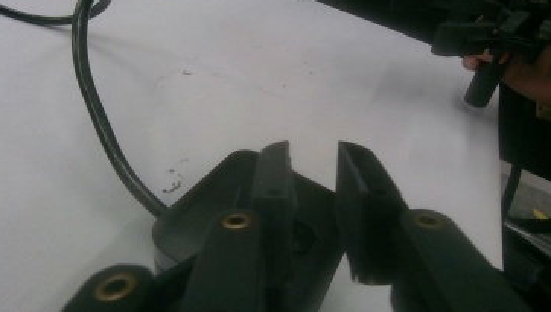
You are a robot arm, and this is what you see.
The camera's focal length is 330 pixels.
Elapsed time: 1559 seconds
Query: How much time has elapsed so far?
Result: 1559 seconds
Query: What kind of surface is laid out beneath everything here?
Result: A white tabletop with dark scuffs
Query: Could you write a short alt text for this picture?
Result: Open black gripper jaws above a white table, with a dark flat object and a cable nearby.
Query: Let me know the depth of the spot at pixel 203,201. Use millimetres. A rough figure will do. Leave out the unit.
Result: 117
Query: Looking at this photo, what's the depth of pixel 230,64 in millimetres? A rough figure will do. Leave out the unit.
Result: 313
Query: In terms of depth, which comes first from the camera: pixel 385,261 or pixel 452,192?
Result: pixel 385,261
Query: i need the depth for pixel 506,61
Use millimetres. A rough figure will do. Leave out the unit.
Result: 294
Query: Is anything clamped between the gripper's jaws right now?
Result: No, the jaws are open with nothing clamped between them.
